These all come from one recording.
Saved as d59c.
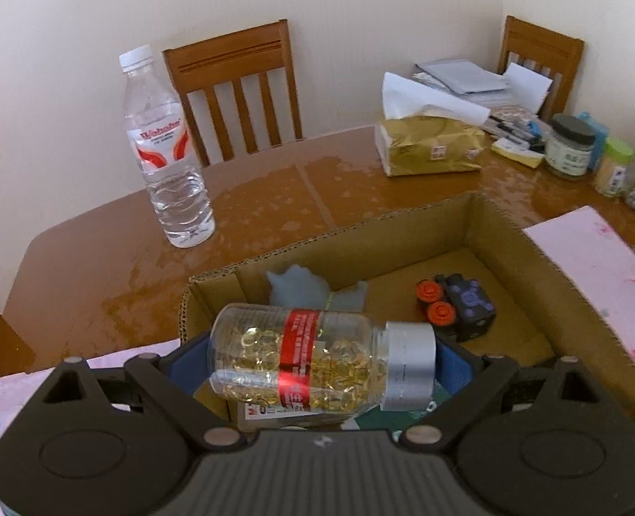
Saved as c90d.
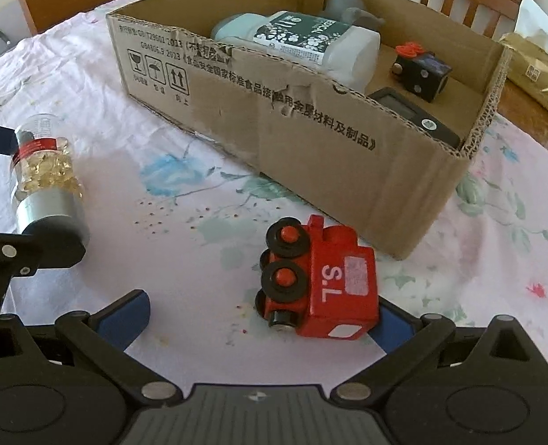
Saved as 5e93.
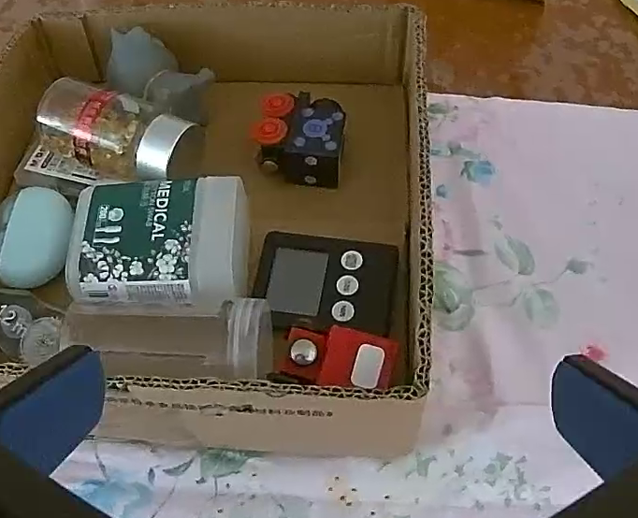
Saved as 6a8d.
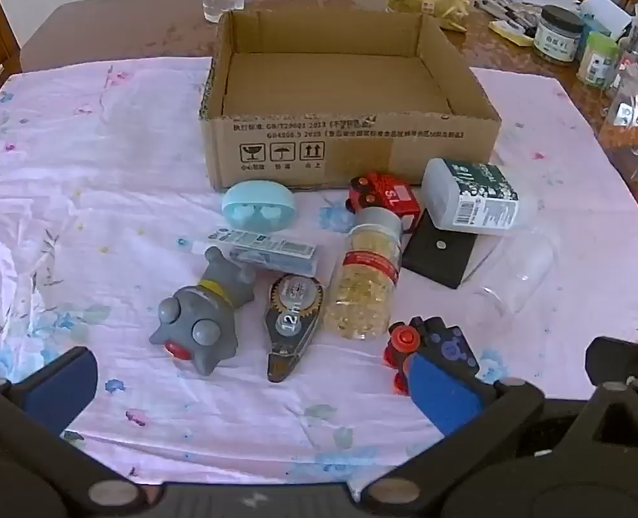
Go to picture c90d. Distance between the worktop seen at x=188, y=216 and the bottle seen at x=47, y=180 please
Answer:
around 8.1 cm
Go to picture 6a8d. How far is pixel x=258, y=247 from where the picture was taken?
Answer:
around 33.8 cm
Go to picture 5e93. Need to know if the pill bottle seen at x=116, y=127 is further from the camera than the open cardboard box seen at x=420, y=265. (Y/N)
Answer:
Y
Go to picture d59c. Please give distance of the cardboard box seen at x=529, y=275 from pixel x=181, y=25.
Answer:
around 108.4 cm
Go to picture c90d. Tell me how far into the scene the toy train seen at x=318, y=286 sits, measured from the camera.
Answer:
around 12.8 cm
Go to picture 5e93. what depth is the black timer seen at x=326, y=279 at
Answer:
around 34.3 cm
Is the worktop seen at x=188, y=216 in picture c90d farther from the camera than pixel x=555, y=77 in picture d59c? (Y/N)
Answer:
N
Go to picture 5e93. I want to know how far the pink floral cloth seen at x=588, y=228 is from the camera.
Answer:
around 38.8 cm
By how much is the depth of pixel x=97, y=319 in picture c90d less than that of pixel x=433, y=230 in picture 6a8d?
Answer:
29.6 cm
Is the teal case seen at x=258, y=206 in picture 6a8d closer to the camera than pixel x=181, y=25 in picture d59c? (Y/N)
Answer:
Y
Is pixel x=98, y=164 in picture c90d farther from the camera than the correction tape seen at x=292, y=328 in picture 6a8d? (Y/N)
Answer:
N
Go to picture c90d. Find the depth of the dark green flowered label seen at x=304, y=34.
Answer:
around 19.6 cm
